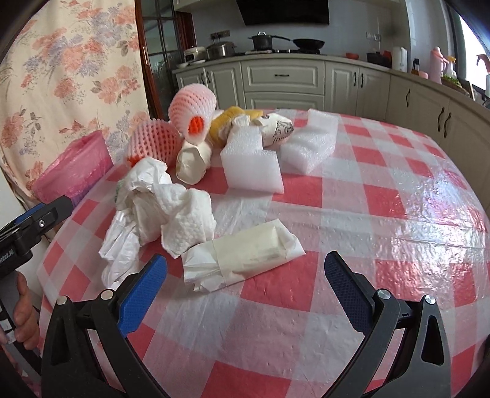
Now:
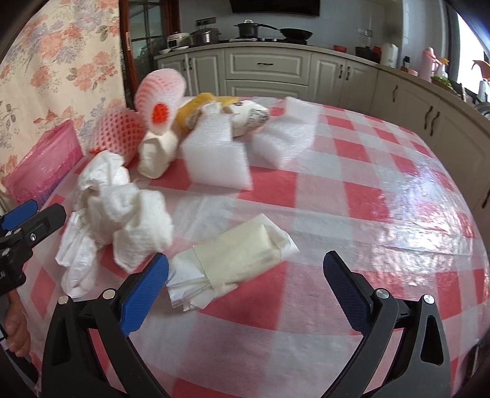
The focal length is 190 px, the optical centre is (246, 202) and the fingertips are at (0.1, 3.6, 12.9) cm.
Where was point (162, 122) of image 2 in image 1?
[197, 133]
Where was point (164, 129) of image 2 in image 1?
[200, 139]
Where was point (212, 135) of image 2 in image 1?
[247, 145]
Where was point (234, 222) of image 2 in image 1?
[268, 220]
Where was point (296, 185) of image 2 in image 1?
[321, 188]
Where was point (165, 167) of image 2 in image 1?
[203, 174]
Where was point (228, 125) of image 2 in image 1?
[259, 136]
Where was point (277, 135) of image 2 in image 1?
[302, 144]
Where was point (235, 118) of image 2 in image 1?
[264, 129]
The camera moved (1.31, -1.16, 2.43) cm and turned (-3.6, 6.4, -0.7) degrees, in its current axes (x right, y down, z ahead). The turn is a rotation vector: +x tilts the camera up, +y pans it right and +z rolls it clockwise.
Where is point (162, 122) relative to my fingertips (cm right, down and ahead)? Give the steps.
In image 1: (197, 133)
Lens distortion: too large to triangulate
Depth ≈ 20.4 cm
Right of the camera ≈ -10.5 cm
Down from the camera ≈ -10.0 cm
From the fingertips = (right, down, depth) − fingertips = (-10.5, -10.0, 20.4) − (0.1, 3.6, 12.9) = (-10.6, -13.6, 7.5) cm
Between the fingers? no
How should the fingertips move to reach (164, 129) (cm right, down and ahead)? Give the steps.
In image 1: (200, 139)
Lens distortion: too large to triangulate
Depth ≈ 21.4 cm
Right of the camera ≈ -10.5 cm
Down from the camera ≈ -9.4 cm
From the fingertips = (right, down, depth) − fingertips = (-10.5, -9.4, 21.4) − (0.1, 3.6, 12.9) = (-10.6, -13.0, 8.5) cm
Between the fingers? no
